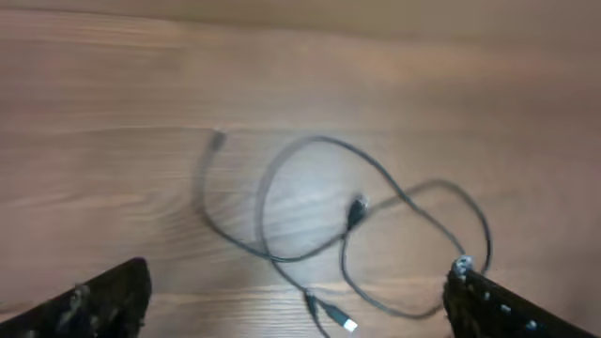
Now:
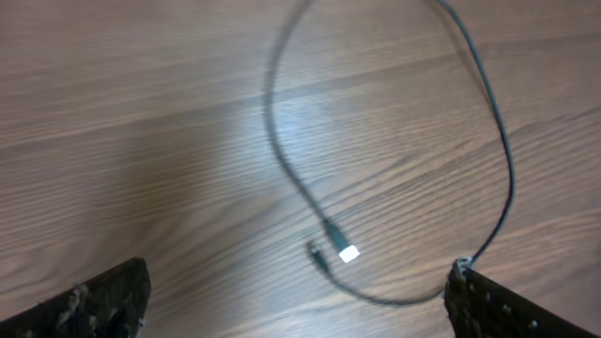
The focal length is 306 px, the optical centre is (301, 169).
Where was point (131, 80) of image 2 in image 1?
[239, 104]
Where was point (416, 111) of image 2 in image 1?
[419, 161]
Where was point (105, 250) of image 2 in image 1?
[192, 204]
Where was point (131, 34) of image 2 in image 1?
[246, 79]
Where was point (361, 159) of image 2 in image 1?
[375, 185]
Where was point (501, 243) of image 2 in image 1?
hidden
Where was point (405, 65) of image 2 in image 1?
[414, 130]
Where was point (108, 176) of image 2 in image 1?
[208, 157]
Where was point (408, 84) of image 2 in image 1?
[416, 143]
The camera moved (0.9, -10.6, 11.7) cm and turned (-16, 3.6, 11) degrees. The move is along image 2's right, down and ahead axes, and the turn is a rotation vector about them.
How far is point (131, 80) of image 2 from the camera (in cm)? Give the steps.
Match in image 1: (239, 104)
Lens distortion: small
With the camera's turn undone = (239, 104) rotated by (16, -3.6, -11) degrees = (190, 22)
Parallax in x = 190 − 131 = 59 px
Pixels from centre = 190 − 301 = -111 px
Depth = (focal length × move right − pixels from centre × move ahead) ÷ parallax = (306 × 0.9 − (-111) × 11.7) ÷ 59 = (275.4 − (-1298.7)) ÷ 59 = 1574.1 ÷ 59 = 26.7 cm
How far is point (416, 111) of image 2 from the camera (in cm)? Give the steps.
Match in image 1: (419, 161)
Lens distortion: small
With the camera's turn undone = (419, 161) rotated by (16, -3.6, -11) degrees = (391, 52)
Parallax in y = 52 − 111 = -59 px
Pixels from centre = 52 − 169 = -117 px
Depth = (focal length × move down − pixels from centre × move ahead) ÷ parallax = (306 × (-10.6) − (-117) × 11.7) ÷ (-59) = (-3243.6 − (-1368.9)) ÷ (-59) = -1874.7 ÷ (-59) = 31.8 cm
